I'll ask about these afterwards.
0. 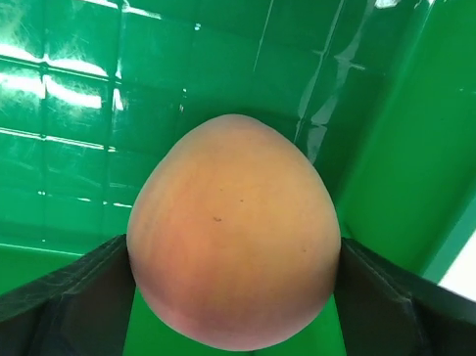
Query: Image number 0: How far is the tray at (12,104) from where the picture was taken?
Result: 0.147 meters
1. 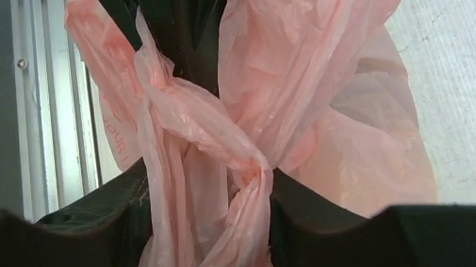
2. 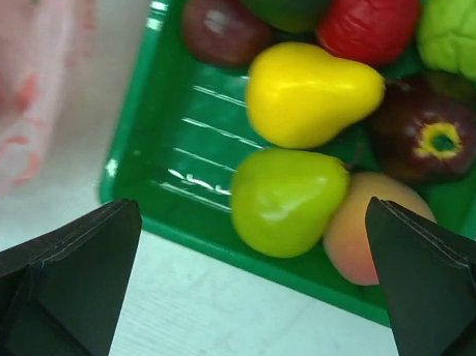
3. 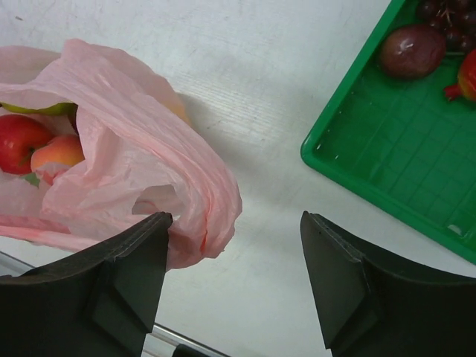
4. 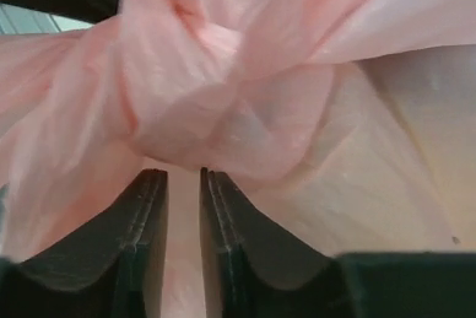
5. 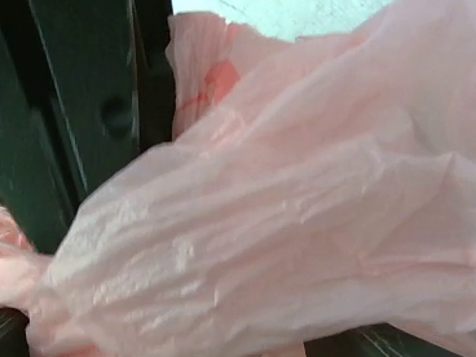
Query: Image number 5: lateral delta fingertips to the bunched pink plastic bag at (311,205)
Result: 0.030 meters to the right
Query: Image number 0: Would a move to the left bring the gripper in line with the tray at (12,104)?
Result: yep
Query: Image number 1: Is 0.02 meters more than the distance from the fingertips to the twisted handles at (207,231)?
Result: nope
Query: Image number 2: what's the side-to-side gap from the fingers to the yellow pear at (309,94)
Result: 0.036 meters to the right
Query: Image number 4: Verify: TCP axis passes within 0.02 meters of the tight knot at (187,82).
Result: nope
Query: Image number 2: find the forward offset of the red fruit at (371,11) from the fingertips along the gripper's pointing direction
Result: 0.136 meters
